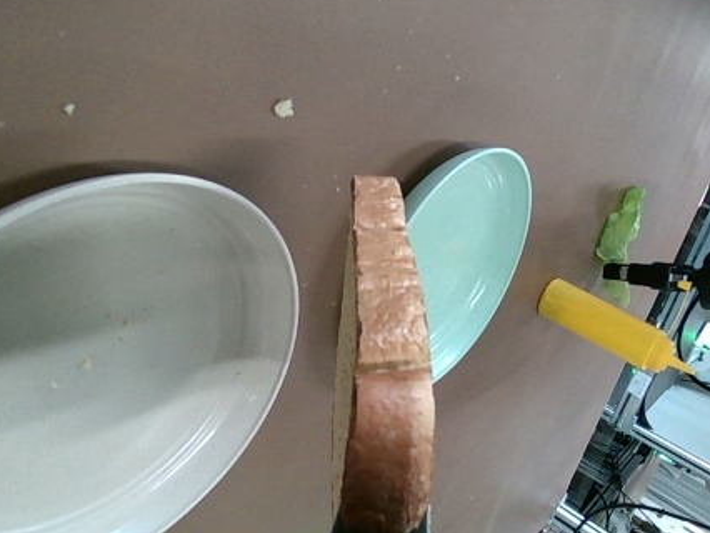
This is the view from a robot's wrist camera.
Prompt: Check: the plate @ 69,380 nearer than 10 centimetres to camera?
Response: Nope

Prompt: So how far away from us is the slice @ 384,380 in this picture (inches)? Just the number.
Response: 5.2

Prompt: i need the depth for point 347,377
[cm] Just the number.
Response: 15.9

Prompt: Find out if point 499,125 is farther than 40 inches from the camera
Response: Nope

